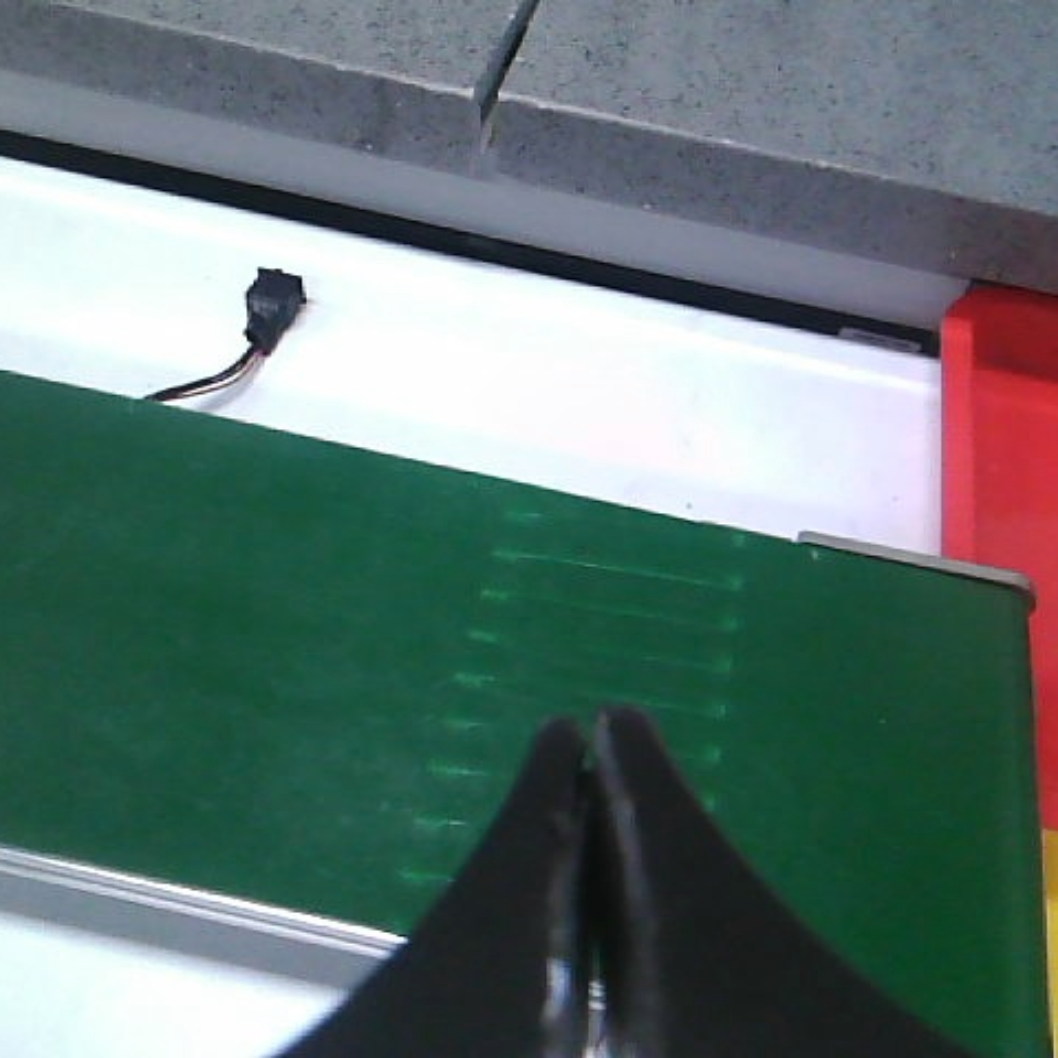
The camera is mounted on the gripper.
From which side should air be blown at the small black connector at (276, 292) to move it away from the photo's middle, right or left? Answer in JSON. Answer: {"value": "right"}
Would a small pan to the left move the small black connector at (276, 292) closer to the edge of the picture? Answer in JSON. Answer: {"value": "no"}
